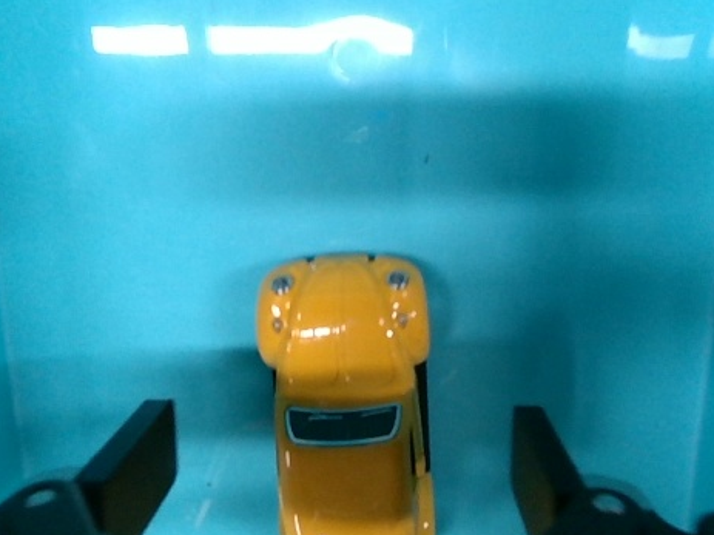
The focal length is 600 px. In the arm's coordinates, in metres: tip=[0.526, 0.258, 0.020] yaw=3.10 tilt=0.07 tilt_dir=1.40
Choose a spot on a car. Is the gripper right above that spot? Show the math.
Car: at (347, 455)
Going straight down, the gripper lands at: (345, 442)
Error right in the image ≈ 0.001 m
Error up in the image ≈ 0.000 m
Image right, in the arm's axes = (cos(yaw), sin(yaw)) = (cos(3.10), sin(3.10)) = (-0.999, 0.042)
Image up, in the arm's axes = (-sin(yaw), cos(yaw)) = (-0.042, -0.999)
Move = error right × image right + error up × image up = 0.001 × (-0.999, 0.042) + 0.000 × (-0.042, -0.999) = (-0.001, 0.000) m
Target = tip + move = (0.526, 0.258) + (-0.001, 0.000) = (0.525, 0.258) m
Length of the move = √((-0.001)² + 0.000²) = 0.001 m
Lined up (within 0.02 m)? 0.001 < 0.02, so yes
